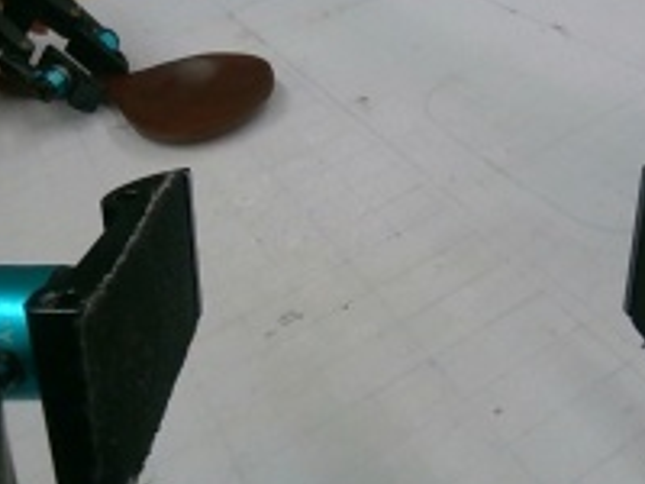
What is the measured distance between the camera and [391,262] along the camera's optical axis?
0.274 metres

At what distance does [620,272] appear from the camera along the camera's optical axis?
247 mm

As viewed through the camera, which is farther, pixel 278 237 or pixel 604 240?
pixel 278 237

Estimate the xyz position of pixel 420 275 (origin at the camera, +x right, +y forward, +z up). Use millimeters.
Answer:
(37, 266, -12)

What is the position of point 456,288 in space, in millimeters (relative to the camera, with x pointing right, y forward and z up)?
(49, 258, -17)

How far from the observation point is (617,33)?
0.361m

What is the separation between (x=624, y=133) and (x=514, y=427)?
0.507 feet

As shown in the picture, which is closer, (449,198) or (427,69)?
(449,198)

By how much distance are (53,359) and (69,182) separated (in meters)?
0.315

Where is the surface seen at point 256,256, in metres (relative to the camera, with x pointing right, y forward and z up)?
(-0.027, 0.293, -0.006)

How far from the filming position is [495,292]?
0.829 feet

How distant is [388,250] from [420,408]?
0.073 m

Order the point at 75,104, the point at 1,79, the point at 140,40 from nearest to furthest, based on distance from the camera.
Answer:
1. the point at 75,104
2. the point at 1,79
3. the point at 140,40

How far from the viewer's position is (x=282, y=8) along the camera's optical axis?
18.50 inches

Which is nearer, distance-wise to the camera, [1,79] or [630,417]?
[630,417]

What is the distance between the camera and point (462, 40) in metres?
0.389

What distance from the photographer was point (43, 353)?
7.0 centimetres

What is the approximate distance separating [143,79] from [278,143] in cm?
10.8

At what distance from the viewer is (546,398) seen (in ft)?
0.717

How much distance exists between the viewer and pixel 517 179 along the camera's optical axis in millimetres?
294

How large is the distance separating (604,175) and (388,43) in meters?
0.167

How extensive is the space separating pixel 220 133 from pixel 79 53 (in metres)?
0.119

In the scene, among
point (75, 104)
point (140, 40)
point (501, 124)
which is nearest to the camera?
point (501, 124)
